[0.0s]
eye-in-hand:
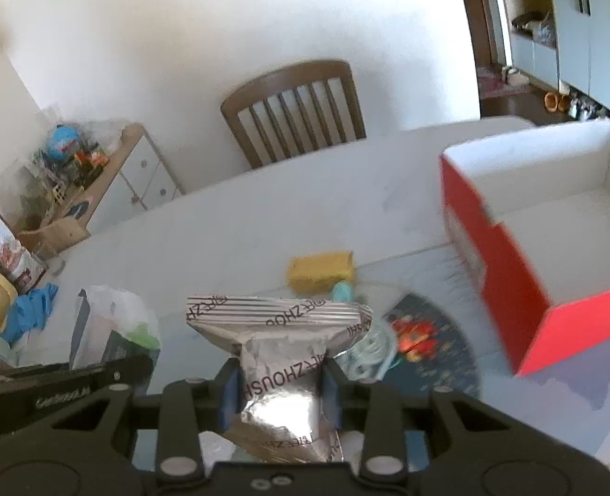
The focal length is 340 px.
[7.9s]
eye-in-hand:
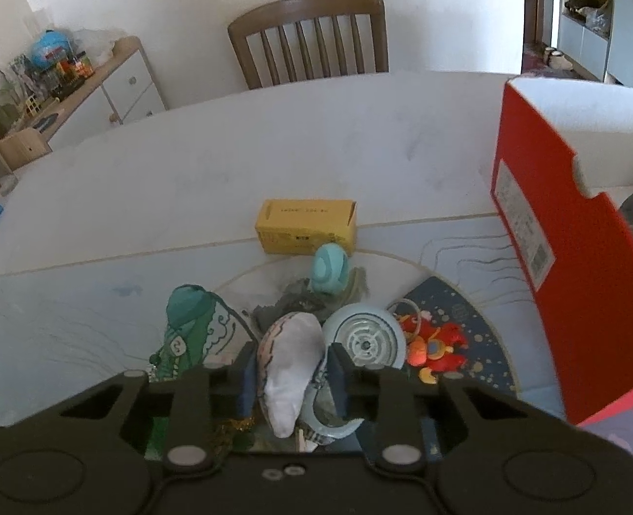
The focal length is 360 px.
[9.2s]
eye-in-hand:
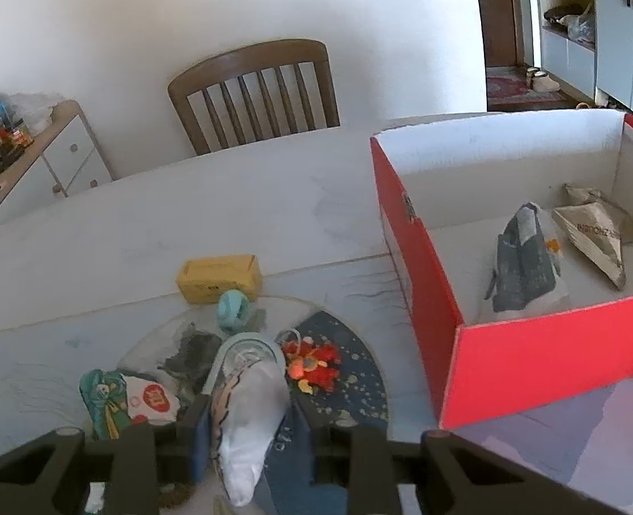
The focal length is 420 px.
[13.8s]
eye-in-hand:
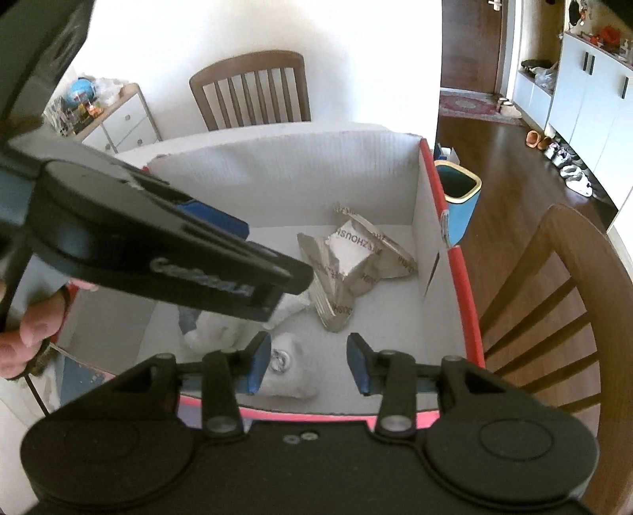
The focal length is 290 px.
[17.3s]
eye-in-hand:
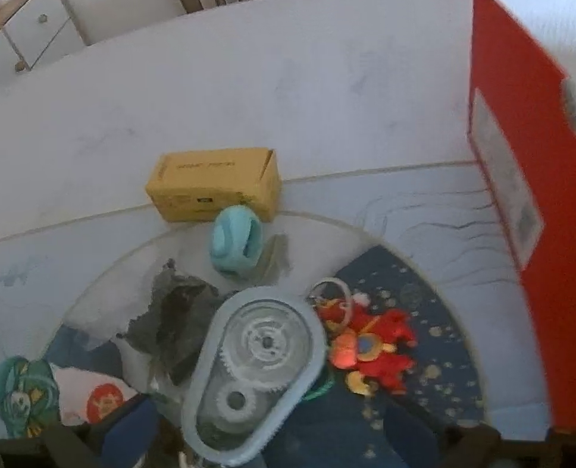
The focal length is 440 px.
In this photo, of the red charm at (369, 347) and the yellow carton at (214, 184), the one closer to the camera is the red charm.
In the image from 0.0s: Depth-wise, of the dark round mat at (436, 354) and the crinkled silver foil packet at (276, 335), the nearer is the crinkled silver foil packet.
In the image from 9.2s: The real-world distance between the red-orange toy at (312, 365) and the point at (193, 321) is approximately 137 millimetres.
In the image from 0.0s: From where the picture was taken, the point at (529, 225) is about 366 millimetres away.
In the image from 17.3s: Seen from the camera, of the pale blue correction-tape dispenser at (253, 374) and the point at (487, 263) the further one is the point at (487, 263).
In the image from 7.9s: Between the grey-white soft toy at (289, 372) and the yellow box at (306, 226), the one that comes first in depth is the grey-white soft toy.
